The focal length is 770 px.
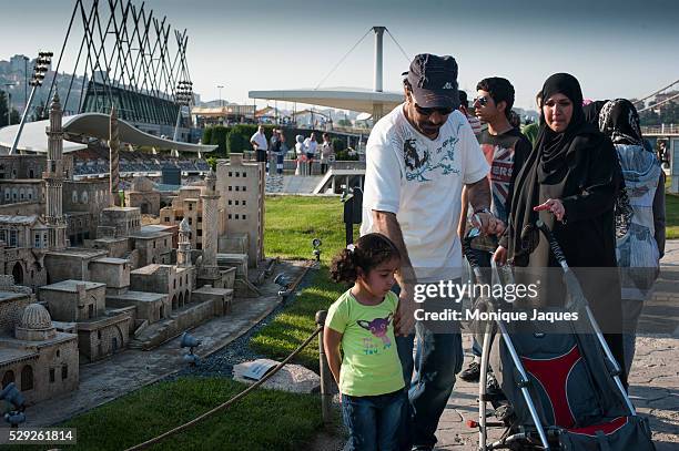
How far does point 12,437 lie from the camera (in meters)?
5.70

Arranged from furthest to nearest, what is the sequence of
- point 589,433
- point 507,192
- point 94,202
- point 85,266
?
point 94,202 > point 85,266 > point 507,192 > point 589,433

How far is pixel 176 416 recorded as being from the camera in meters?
6.16

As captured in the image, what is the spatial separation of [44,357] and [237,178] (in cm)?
903

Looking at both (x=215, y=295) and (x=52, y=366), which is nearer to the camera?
(x=52, y=366)

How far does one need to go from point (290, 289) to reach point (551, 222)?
9.43 metres

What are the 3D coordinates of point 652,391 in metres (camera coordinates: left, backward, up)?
(-2.32, -5.72, -1.23)

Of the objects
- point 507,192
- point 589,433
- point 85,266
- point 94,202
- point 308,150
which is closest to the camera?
point 589,433

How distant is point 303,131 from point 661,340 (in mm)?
54375

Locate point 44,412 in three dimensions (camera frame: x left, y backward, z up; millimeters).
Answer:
(3293, -8656, -2096)

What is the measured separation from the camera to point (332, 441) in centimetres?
533

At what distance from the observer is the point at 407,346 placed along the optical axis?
13.1 ft

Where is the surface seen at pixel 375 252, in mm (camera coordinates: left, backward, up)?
(-168, -3607, -124)

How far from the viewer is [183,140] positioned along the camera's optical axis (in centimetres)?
6212

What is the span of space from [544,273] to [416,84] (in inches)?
60.5

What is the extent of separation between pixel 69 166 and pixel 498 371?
18.5 meters

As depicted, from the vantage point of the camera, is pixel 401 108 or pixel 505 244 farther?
pixel 505 244

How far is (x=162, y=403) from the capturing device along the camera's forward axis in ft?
21.2

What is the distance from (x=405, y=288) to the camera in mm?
3682

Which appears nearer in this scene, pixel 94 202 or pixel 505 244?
pixel 505 244

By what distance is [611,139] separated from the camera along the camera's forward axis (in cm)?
520

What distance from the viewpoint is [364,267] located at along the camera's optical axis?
367cm

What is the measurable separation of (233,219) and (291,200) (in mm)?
6508
